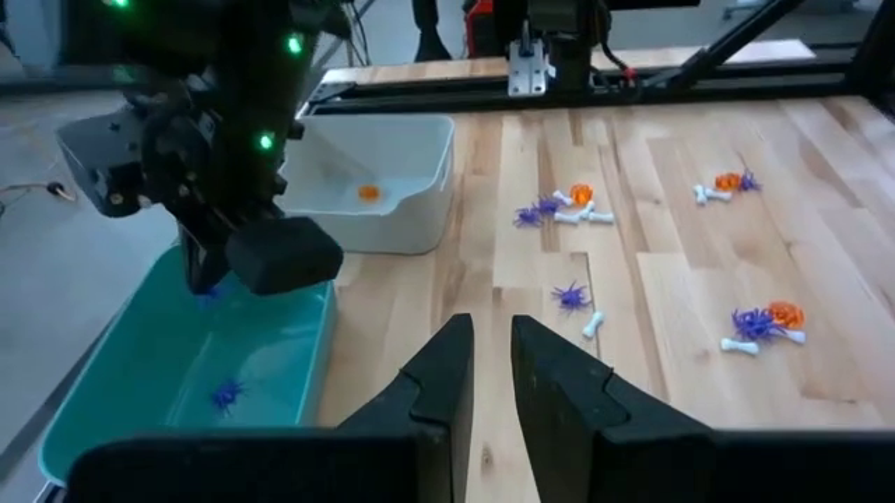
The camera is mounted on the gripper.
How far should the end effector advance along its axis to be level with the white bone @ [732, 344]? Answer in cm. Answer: 20.1 centimetres.
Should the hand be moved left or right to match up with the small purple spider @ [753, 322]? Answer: Right.
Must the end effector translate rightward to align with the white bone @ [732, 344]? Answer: Yes.
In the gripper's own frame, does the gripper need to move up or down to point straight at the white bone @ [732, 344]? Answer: Down.
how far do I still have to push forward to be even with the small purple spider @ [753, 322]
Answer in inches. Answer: 8.5 inches.
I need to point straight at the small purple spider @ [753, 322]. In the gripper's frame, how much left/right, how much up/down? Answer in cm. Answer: 22.4 centimetres right and 11.3 centimetres down.
